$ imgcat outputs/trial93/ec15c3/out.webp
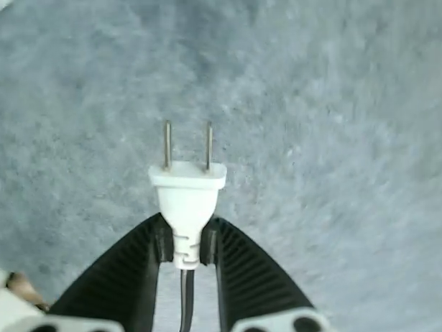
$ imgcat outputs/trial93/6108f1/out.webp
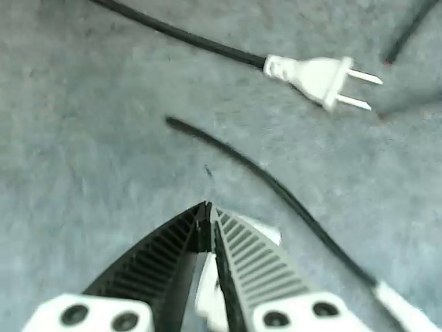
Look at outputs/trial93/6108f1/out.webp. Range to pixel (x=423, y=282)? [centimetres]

15

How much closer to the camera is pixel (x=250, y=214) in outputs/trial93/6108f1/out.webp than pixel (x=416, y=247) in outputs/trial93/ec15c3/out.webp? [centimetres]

9

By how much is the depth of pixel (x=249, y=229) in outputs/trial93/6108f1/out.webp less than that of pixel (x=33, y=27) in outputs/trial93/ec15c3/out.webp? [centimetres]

6

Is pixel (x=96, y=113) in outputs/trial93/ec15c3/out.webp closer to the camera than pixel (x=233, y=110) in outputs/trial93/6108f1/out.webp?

No.

